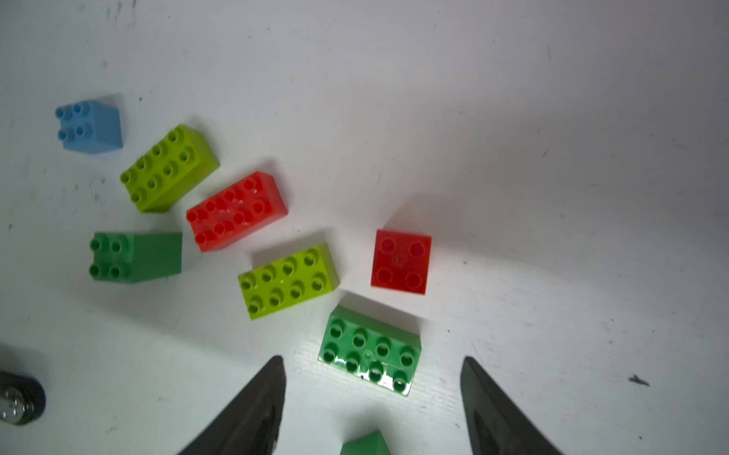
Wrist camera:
<question>Do you know how far the fingertips are from the dark green oblong brick at pixel 368,350 in cm?</question>
<answer>The dark green oblong brick at pixel 368,350 is 7.8 cm away.</answer>
